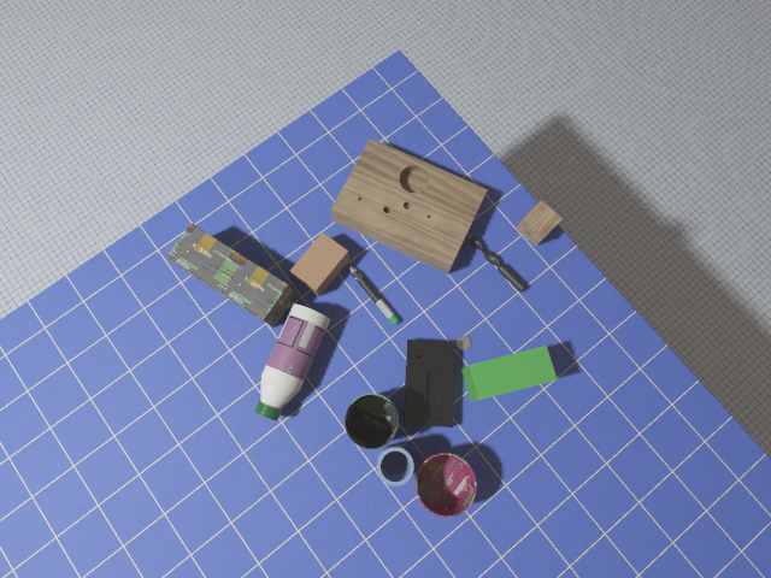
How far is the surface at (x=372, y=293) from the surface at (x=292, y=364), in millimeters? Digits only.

138

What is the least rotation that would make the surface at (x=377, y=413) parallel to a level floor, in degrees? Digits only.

0

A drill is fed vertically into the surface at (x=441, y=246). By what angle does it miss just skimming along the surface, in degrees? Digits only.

90

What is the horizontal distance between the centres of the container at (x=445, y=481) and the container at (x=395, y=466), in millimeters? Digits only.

60

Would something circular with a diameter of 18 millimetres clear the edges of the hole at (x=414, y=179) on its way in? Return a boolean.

true

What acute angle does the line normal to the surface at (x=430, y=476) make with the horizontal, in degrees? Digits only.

90

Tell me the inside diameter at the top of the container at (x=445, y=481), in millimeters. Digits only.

64

